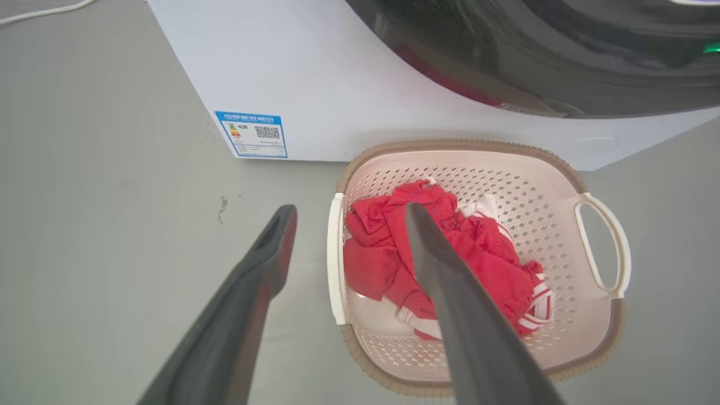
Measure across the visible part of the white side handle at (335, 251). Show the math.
True size: about 11.2 cm
Edge pixels: (334, 197), (338, 324)
Size in the image = sqrt((338 - 334)^2 + (324 - 197)^2) = 127 px
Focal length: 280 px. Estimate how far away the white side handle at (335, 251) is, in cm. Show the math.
Distance = focal length * true size / size in the image = 280 * 11.2 / 127 = 24.7 cm
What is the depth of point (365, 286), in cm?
36.0
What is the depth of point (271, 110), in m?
0.299
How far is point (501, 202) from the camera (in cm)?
41.9
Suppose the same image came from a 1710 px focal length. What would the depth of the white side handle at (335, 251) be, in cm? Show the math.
Distance = focal length * true size / size in the image = 1710 * 11.2 / 127 = 150.8 cm
